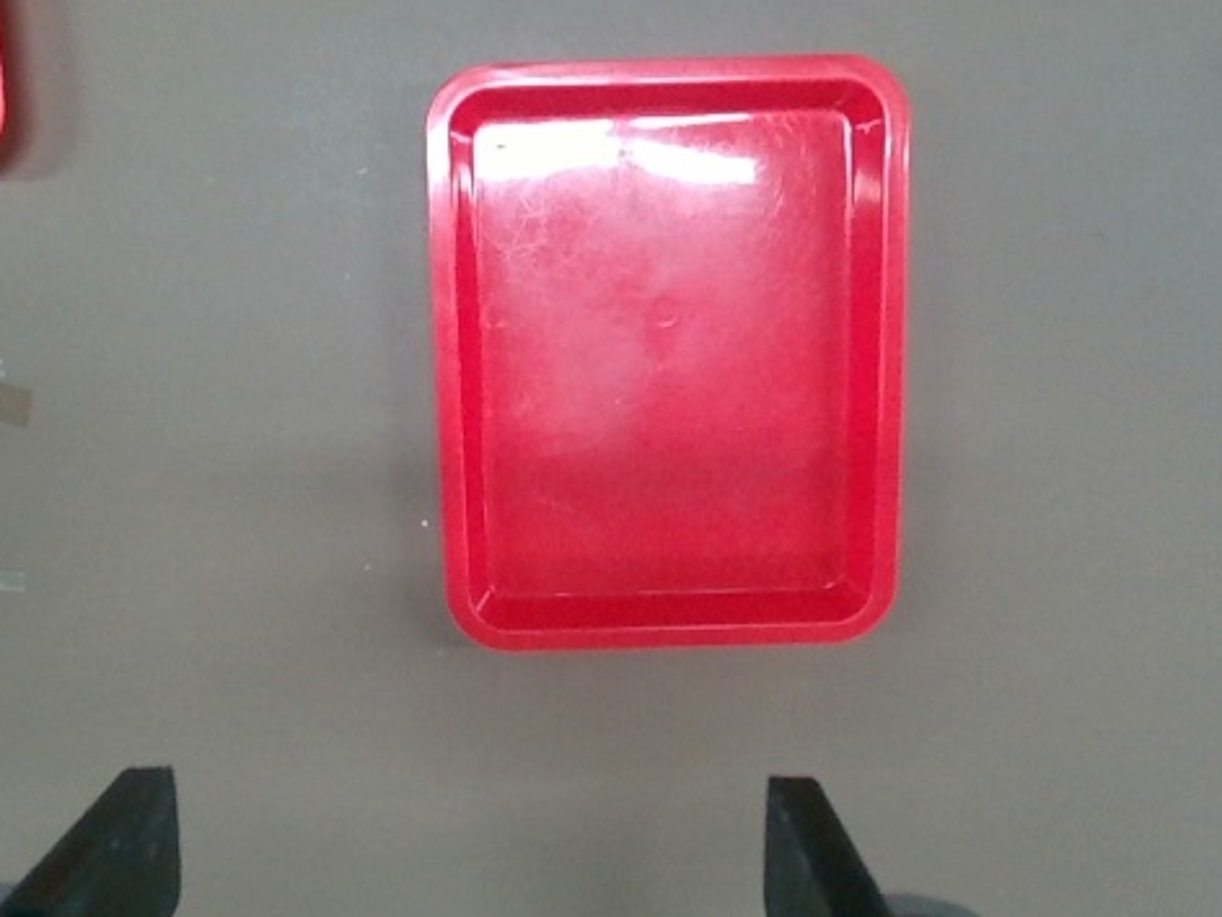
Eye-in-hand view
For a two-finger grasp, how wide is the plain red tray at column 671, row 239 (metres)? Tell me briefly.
roughly 0.261 meters
